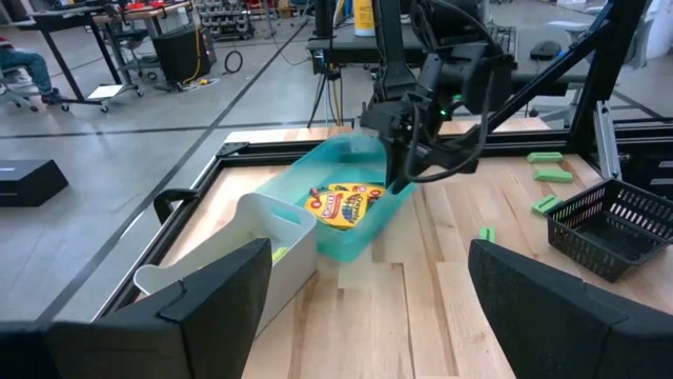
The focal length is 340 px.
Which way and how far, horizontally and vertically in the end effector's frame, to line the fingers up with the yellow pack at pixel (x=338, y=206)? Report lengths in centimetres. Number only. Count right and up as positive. [-1.4, -14.8]
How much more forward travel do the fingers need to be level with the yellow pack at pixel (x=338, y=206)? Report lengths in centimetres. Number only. 39.8
